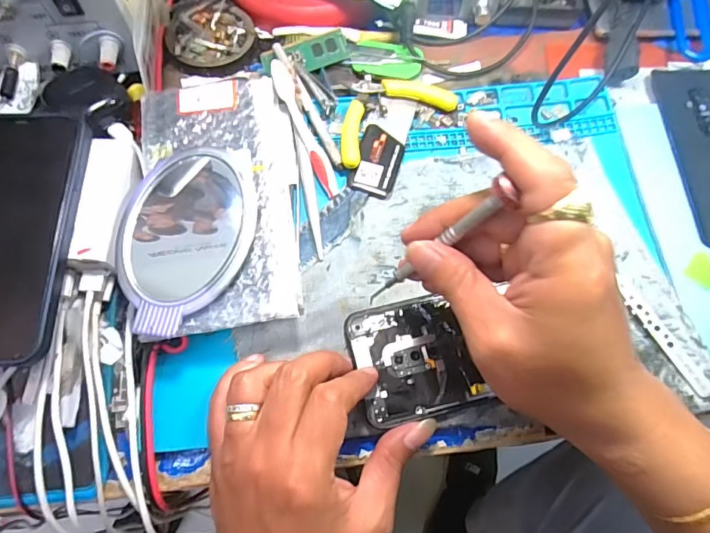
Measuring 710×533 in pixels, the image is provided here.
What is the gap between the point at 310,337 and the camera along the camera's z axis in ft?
0.977

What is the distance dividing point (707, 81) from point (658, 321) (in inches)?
8.45

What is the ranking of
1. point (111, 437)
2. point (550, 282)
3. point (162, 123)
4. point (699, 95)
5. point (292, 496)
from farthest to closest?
1. point (699, 95)
2. point (162, 123)
3. point (111, 437)
4. point (292, 496)
5. point (550, 282)

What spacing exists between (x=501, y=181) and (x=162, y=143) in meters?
0.230

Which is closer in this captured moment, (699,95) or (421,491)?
(699,95)

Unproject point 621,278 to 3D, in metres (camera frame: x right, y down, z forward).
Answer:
(0.181, 0.008, 0.312)

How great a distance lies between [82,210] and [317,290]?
0.516ft

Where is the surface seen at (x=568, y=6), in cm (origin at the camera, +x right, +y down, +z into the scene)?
(18.1, -22.0, 39.0)

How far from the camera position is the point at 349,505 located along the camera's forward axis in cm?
24.6

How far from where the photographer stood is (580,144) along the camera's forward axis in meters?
0.346

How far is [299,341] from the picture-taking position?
0.977 feet

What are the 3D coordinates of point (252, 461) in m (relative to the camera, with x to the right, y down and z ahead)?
(-0.052, 0.099, 0.237)

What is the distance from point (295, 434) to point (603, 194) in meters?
0.270

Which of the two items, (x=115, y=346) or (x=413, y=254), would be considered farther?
(x=115, y=346)

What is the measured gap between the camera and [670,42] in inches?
15.08

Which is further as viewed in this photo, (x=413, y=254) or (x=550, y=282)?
(x=413, y=254)

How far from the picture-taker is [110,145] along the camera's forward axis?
0.326 metres

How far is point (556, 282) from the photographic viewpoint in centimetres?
18.3

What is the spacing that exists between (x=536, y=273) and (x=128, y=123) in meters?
0.301

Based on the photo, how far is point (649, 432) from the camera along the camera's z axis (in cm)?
20.5

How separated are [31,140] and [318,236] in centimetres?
19.2

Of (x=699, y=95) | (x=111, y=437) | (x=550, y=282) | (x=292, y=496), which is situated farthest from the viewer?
(x=699, y=95)

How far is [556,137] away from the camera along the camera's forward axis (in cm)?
34.6
